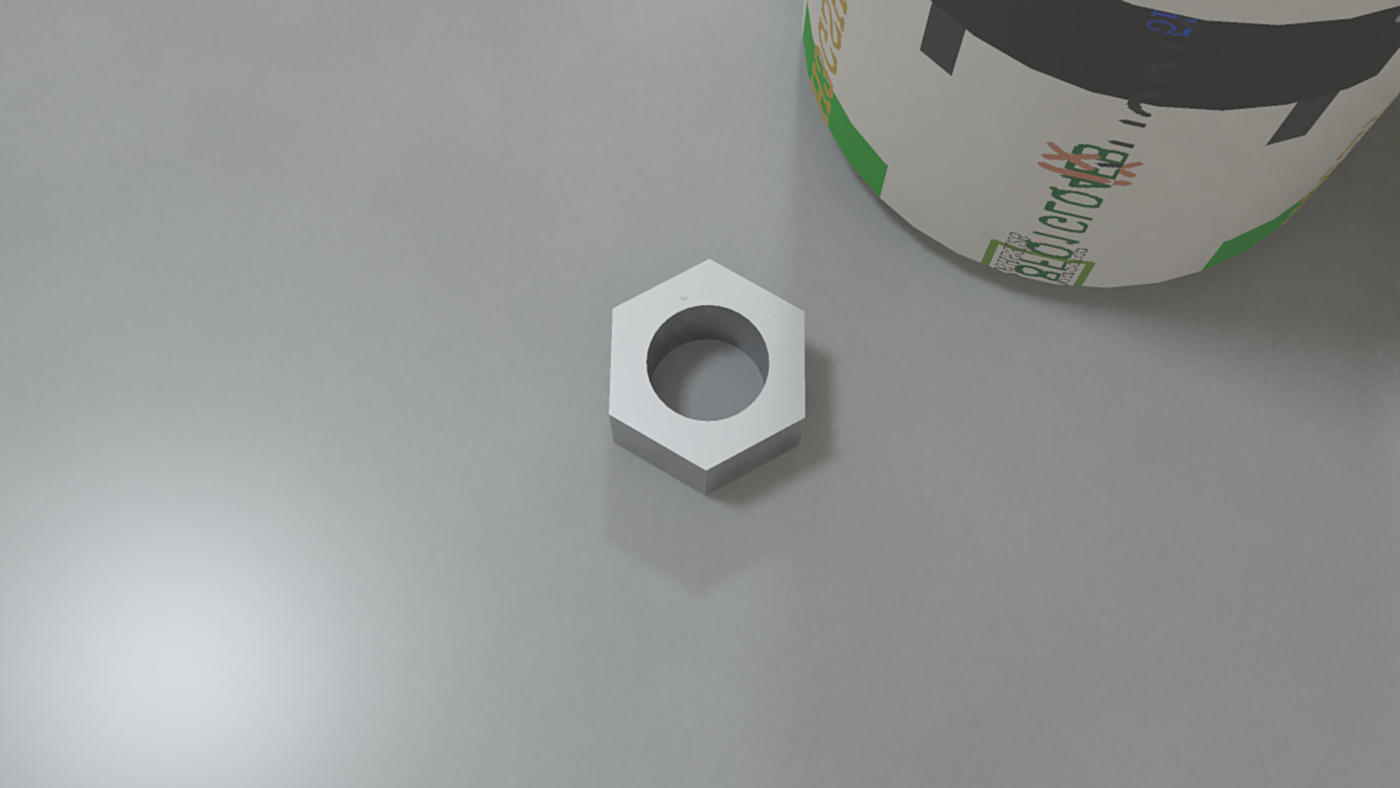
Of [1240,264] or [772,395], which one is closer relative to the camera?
[772,395]

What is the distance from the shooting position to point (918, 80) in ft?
0.642

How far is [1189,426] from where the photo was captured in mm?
225

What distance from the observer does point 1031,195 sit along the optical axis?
7.99 inches

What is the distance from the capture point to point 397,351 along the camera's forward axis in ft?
0.750

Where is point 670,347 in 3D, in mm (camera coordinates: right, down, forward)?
(-4, -7, 227)

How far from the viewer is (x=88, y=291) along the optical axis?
0.231 meters

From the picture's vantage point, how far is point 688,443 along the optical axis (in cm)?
21.0

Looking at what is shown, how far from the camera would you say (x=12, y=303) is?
0.757 ft

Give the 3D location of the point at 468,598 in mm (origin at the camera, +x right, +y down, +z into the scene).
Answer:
(-31, 28, 218)

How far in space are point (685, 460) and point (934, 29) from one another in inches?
2.50

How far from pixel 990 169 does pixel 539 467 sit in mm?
73

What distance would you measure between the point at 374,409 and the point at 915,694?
0.084m

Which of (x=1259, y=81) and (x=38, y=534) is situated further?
(x=38, y=534)

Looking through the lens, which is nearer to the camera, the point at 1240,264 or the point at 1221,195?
the point at 1221,195

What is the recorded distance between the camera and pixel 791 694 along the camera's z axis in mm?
214

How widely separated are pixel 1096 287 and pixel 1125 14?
75 millimetres
